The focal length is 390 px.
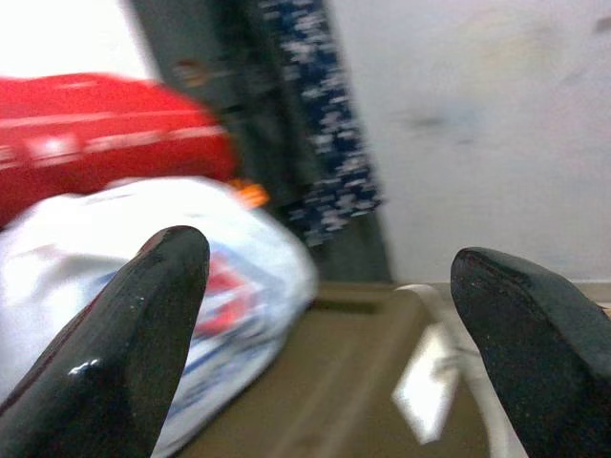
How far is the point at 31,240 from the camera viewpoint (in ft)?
1.01

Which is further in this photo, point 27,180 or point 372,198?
point 372,198

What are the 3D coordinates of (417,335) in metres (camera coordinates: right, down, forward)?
(0.104, 0.100, 0.364)

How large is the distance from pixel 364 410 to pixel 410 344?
90 millimetres

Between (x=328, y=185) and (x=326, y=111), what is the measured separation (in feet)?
0.70

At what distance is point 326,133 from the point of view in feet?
3.69

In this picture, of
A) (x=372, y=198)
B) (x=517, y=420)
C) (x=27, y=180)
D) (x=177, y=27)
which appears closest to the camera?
(x=517, y=420)

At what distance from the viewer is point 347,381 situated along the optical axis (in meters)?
0.31

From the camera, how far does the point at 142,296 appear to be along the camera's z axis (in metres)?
0.07

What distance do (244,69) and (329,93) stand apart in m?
0.30

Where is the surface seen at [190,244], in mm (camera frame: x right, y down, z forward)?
(-27, 3, 89)

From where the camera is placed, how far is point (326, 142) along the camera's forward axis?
3.706ft

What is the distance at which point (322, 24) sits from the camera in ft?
3.64

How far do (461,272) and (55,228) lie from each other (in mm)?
329

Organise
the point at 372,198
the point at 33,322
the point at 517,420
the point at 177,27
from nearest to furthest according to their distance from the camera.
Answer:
the point at 517,420 < the point at 33,322 < the point at 177,27 < the point at 372,198

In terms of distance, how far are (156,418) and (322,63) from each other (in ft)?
3.73

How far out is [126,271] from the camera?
72mm

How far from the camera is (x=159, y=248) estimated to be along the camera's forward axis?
8.0 cm

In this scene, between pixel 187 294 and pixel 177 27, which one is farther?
pixel 177 27

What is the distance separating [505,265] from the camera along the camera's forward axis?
0.08m

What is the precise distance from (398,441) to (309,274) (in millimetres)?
209

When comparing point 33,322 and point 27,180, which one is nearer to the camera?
point 33,322

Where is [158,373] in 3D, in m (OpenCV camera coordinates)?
(-0.028, 0.027, 0.072)
